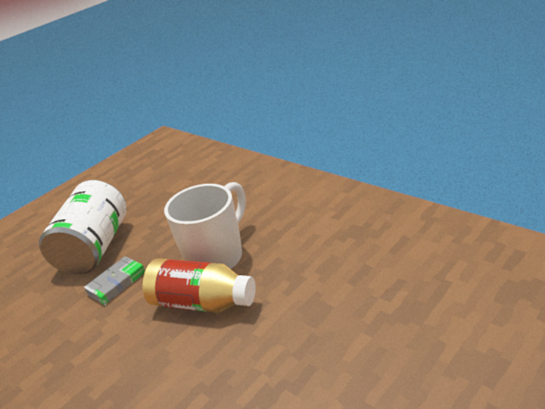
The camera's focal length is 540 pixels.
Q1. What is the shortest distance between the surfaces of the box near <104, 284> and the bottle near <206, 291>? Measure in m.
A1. 0.04 metres.

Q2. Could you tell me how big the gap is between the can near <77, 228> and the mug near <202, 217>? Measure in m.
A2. 0.10 metres.

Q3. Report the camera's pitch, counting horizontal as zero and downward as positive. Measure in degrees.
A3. 34°.

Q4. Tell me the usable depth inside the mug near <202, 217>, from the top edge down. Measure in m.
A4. 0.08 metres.

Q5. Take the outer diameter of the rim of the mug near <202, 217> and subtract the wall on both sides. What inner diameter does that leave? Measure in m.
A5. 0.07 metres.

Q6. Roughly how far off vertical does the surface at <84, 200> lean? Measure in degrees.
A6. 74°.

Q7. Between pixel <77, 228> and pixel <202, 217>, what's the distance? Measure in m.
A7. 0.15 metres.

